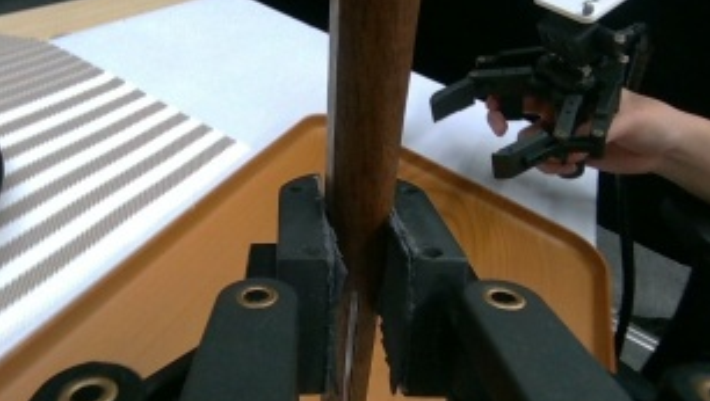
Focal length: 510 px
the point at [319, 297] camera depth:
3.2 inches
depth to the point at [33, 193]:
11.3 inches
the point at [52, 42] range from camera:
16.6 inches
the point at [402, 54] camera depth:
3.0 inches
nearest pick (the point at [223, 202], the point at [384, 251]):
the point at [384, 251]
